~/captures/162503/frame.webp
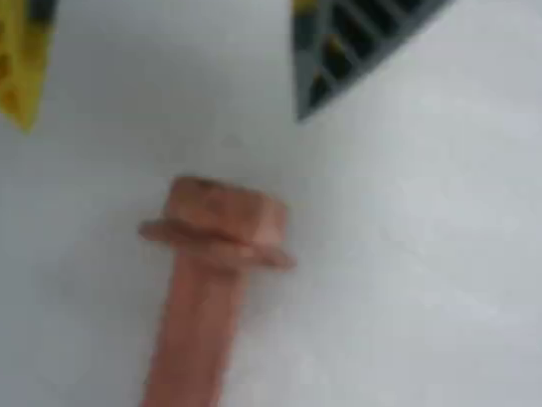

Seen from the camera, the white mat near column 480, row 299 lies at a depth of 15.3 cm.
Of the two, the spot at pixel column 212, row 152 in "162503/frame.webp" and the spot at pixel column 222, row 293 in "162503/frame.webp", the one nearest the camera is the spot at pixel column 222, row 293 in "162503/frame.webp".
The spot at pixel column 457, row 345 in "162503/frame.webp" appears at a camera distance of 15.3 cm.
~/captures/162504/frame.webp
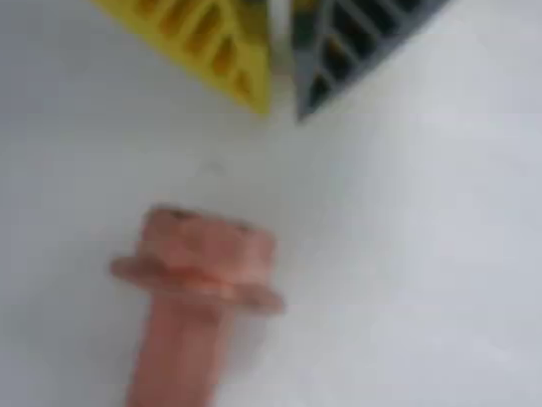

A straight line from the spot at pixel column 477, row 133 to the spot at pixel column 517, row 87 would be 1.9 cm long.
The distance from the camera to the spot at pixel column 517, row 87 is 14.1 cm.
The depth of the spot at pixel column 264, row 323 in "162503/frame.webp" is 15.2 cm.
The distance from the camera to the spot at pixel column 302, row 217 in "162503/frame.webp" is 15.1 cm.
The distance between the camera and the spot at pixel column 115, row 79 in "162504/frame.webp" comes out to 13.9 cm.
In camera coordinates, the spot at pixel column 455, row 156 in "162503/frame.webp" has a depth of 15.2 cm.
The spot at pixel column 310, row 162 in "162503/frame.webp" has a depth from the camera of 15.1 cm.
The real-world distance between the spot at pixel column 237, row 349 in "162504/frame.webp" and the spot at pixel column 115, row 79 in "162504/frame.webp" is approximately 9.2 cm.
